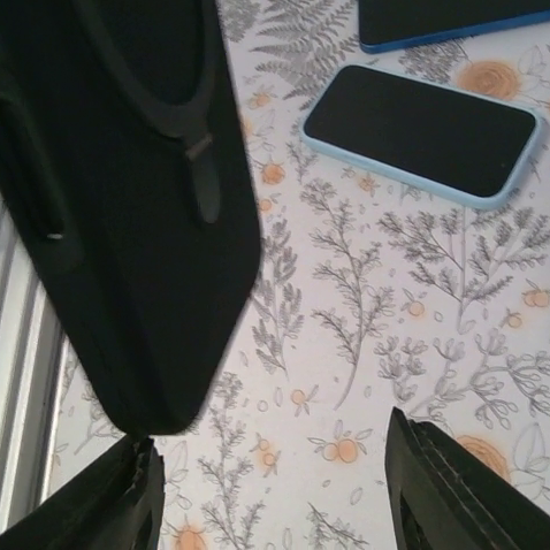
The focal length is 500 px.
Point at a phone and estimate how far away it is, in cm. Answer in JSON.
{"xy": [447, 140], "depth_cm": 32.3}
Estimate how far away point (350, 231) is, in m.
0.33
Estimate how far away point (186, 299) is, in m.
0.09
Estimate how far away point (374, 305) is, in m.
0.31
